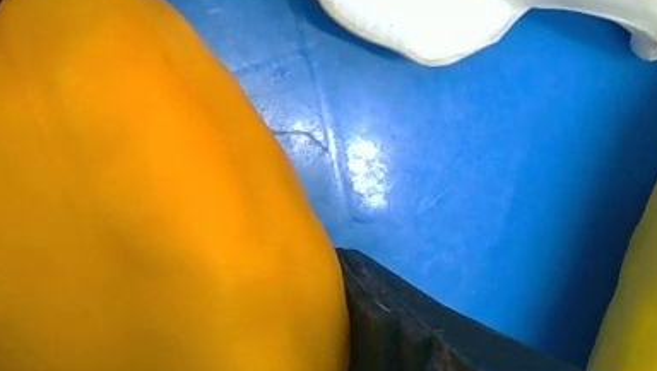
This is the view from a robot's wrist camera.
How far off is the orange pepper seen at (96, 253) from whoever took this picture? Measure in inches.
3.7 inches.

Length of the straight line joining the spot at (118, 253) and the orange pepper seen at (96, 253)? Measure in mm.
3 millimetres.

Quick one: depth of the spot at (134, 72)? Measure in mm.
98 millimetres.

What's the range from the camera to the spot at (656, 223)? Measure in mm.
173 millimetres.

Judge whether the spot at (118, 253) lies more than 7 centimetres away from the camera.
Yes.

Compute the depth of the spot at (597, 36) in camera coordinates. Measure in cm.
18.4 centimetres.

